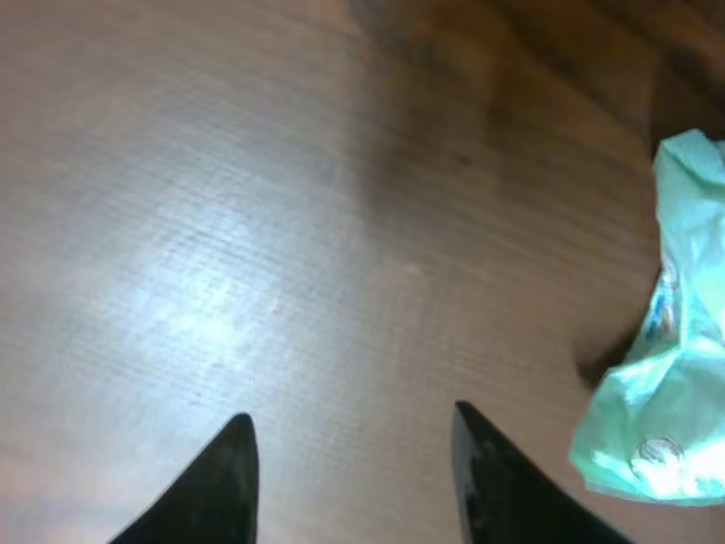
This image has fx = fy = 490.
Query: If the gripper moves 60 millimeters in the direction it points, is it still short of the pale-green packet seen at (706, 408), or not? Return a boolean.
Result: False
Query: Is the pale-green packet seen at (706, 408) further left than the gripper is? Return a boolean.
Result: False
